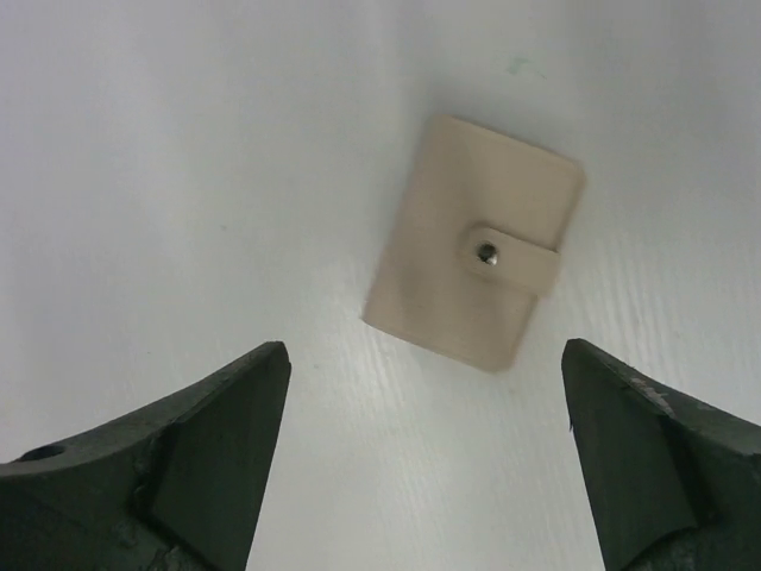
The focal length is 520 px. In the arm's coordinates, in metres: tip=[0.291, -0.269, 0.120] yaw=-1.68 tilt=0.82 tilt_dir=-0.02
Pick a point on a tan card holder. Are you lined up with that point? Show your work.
Tan card holder: pixel (470, 258)
Spot straight below the gripper: (448, 309)
Offset right in the image ≈ 0.010 m
Offset up in the image ≈ 0.025 m
Image right, in the arm's axes = (cos(yaw), sin(yaw)) = (cos(-1.68), sin(-1.68)) = (-0.109, -0.994)
Image up, in the arm's axes = (-sin(yaw), cos(yaw)) = (0.994, -0.109)
Move = offset right × image right + offset up × image up = 0.010 × (-0.109, -0.994) + 0.025 × (0.994, -0.109) = (0.024, -0.013) m
Target = tip + move = (0.291, -0.269) + (0.024, -0.013) = (0.315, -0.282) m
Length of the move = √(0.024² + (-0.013)²) = 0.027 m
Lined up (within 0.02 m)? 0.027 ≥ 0.02, so no
